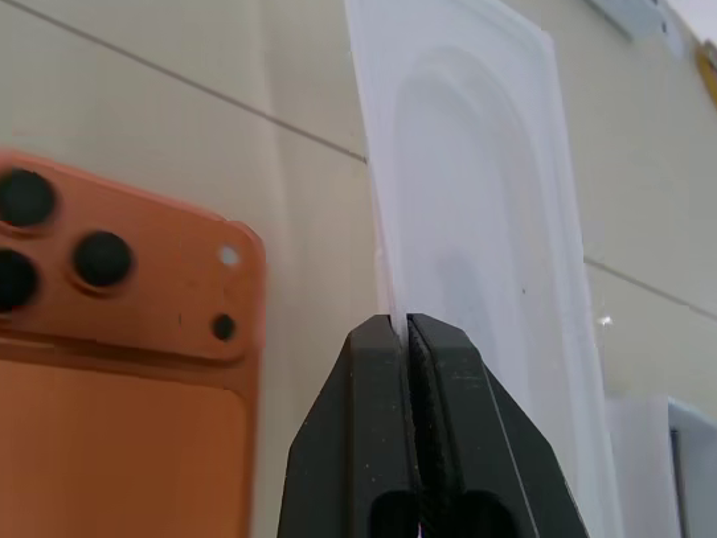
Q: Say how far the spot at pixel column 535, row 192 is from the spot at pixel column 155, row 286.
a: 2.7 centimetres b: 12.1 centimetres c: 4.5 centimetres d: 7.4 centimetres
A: b
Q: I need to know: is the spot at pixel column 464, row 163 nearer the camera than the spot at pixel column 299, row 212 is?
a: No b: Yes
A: b
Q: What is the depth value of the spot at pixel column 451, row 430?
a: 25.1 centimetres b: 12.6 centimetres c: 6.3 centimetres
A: c
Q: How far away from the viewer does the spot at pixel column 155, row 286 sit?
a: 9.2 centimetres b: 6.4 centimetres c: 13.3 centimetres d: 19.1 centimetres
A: c
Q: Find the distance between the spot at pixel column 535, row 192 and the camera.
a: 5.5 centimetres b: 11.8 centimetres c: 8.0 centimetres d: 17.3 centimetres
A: d
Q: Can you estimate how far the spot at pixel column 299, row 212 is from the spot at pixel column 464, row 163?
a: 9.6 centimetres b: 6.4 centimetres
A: b
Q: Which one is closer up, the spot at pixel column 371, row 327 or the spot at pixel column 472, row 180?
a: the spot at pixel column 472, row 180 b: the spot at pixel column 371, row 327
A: b
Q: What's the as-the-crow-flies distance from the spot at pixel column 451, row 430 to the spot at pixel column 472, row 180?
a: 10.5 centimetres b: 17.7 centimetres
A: a
